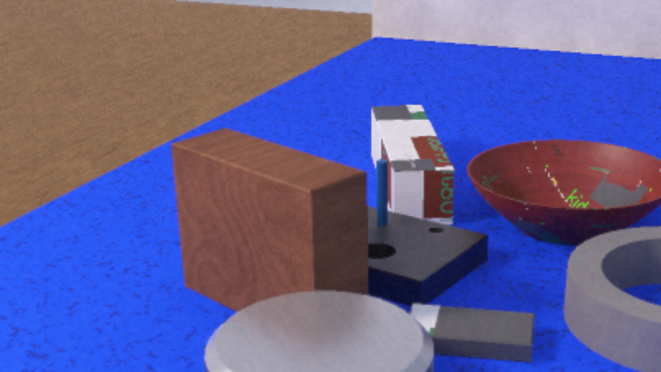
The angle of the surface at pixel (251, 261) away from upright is 0°.
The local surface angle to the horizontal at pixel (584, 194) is 41°.
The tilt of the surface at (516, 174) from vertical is 43°.
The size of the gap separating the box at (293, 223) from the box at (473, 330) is 1.9 cm.
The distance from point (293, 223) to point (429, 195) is 15.1 cm.
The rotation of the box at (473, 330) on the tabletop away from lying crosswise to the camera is 12°.
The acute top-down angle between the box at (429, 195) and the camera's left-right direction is 87°.
